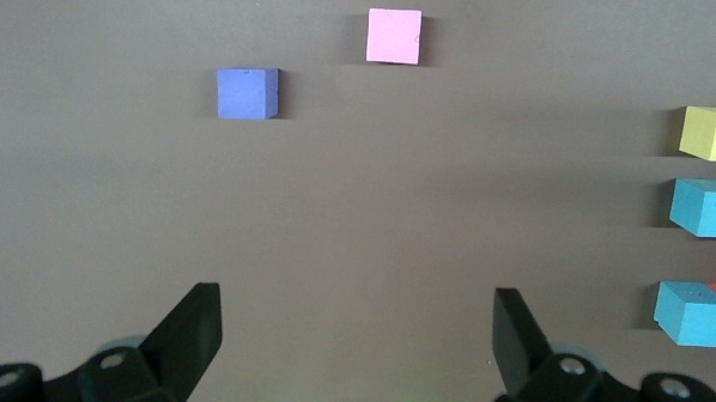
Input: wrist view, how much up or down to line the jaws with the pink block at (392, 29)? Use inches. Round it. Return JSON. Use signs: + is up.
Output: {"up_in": 6}
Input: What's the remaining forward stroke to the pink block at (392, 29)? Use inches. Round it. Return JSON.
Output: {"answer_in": 15}
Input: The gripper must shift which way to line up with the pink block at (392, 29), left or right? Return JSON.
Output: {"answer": "right"}
